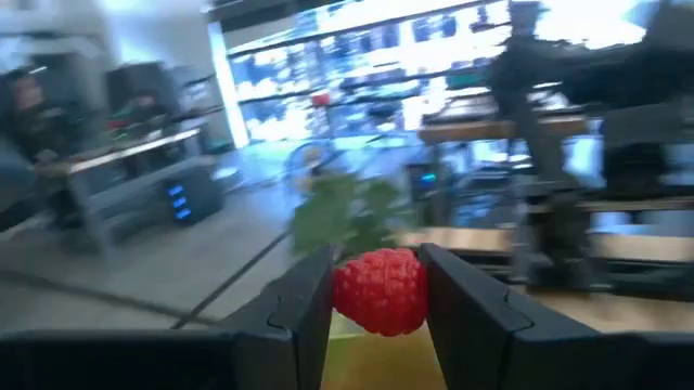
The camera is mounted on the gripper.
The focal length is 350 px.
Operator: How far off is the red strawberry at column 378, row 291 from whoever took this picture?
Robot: 8.8 cm
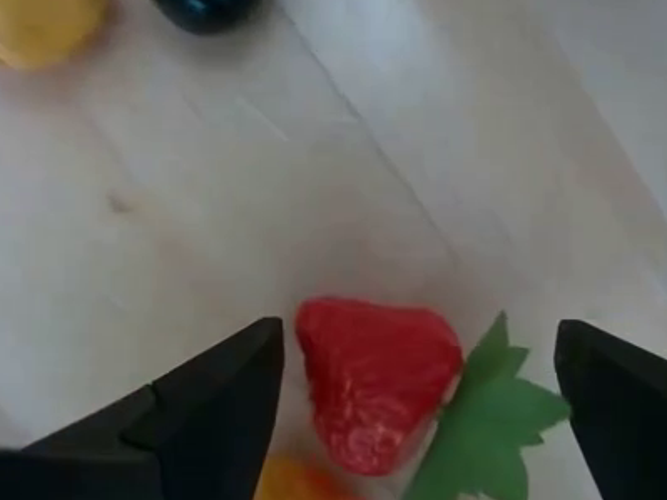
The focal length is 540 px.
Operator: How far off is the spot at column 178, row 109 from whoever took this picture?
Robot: 11.1 cm
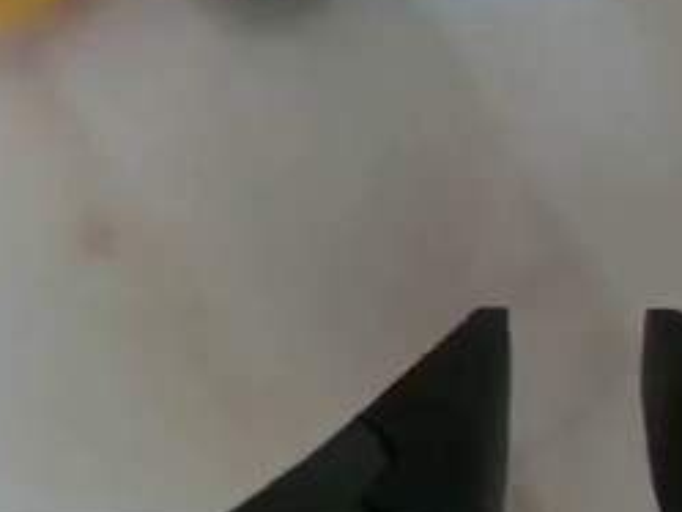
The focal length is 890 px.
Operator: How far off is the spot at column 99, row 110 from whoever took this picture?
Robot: 11.7 cm
